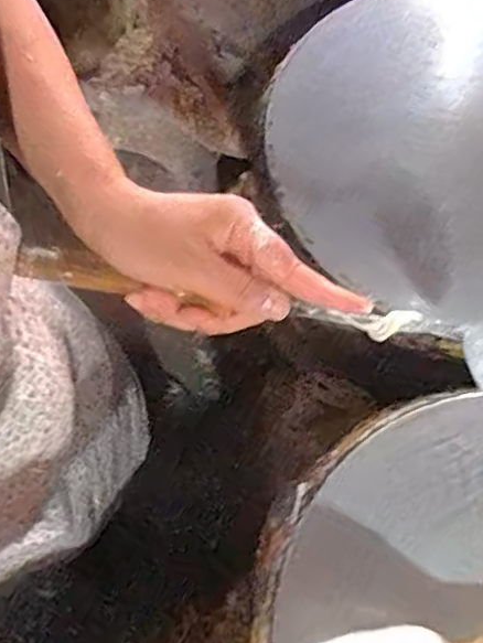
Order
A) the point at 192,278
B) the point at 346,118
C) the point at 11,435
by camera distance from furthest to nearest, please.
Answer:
1. the point at 346,118
2. the point at 11,435
3. the point at 192,278

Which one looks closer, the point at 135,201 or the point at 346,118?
the point at 135,201

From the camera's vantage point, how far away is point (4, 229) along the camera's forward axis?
12.35 inches

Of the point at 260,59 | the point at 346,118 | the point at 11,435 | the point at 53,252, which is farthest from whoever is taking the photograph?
the point at 260,59

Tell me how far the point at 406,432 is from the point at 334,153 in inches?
10.49

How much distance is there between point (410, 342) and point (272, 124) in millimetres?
245

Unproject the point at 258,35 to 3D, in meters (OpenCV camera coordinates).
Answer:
(0.020, -0.358, 0.775)

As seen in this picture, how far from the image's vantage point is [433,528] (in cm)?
49.5

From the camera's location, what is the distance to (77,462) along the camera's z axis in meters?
0.673

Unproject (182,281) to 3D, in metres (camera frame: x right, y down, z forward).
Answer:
(-0.034, -0.023, 0.349)

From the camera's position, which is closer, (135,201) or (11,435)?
(135,201)

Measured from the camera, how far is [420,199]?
58.1cm

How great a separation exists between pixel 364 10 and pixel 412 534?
0.515 m

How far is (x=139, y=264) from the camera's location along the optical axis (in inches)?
13.77

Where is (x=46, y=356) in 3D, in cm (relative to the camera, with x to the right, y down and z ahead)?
(-15.9, 2.8, 50.0)

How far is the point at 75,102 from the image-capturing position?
0.373 meters

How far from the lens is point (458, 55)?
2.103 ft

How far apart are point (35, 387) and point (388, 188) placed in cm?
36.1

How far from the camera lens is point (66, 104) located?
1.203ft

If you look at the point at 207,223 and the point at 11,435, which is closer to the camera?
the point at 207,223

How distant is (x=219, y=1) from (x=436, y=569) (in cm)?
64.0

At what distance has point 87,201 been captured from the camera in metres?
0.353

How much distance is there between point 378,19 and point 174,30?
31.6cm
